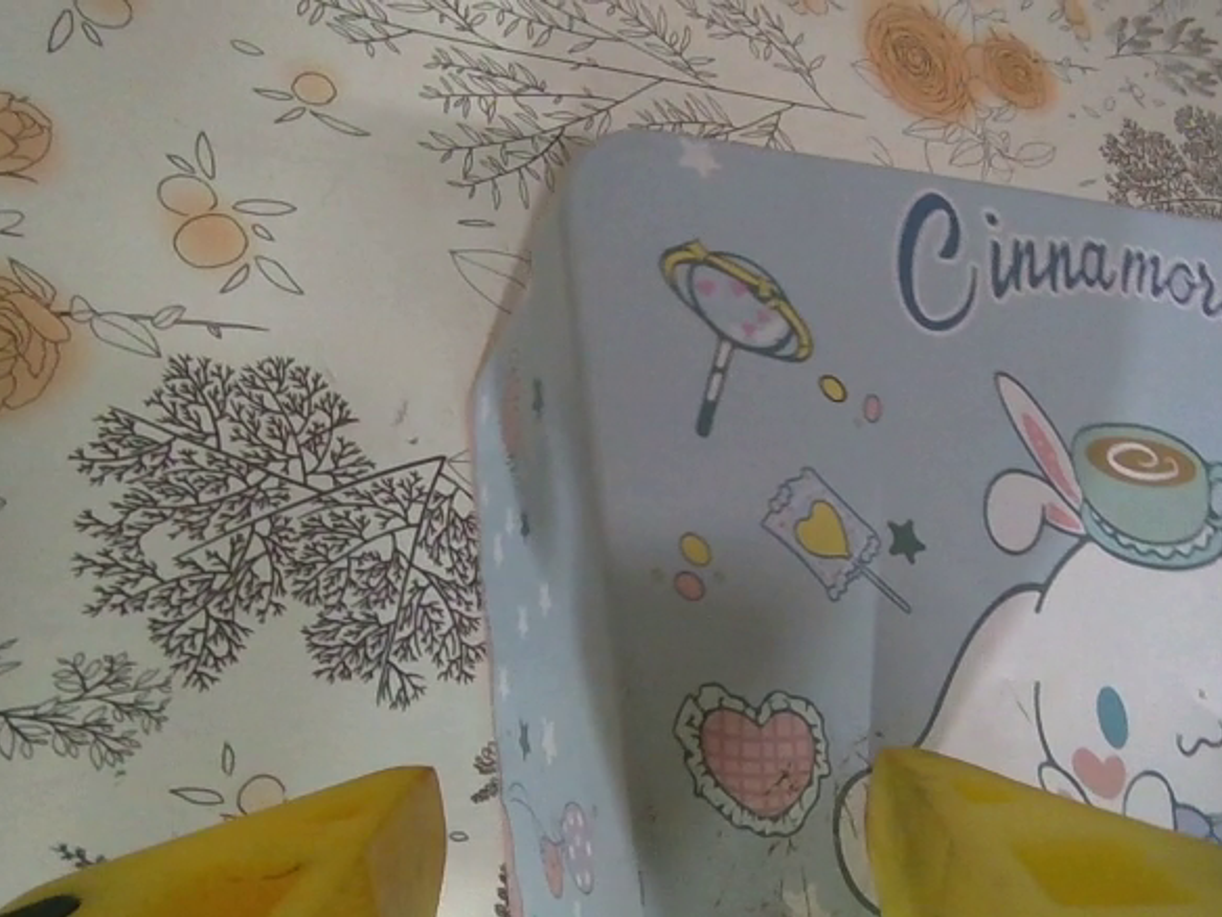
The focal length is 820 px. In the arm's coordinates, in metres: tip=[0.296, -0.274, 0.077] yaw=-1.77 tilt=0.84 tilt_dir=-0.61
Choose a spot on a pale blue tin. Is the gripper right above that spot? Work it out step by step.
Pale blue tin: pixel (907, 482)
Where the gripper would land: (654, 802)
Error right in the picture ≈ 0.032 m
Error up in the picture ≈ 0.039 m
Picture right, in the arm's axes = (cos(yaw), sin(yaw)) = (cos(-1.77), sin(-1.77)) = (-0.198, -0.980)
Picture up, in the arm's axes = (-sin(yaw), cos(yaw)) = (0.980, -0.198)
Move = error right × picture right + error up × picture up = 0.032 × (-0.198, -0.980) + 0.039 × (0.980, -0.198) = (0.032, -0.039) m
New position = tip + move = (0.296, -0.274) + (0.032, -0.039) = (0.328, -0.313) m
Distance to move = √(0.032² + (-0.039)²) = 0.050 m
Lined up (within 0.02 m)? 0.050 ≥ 0.02, so no
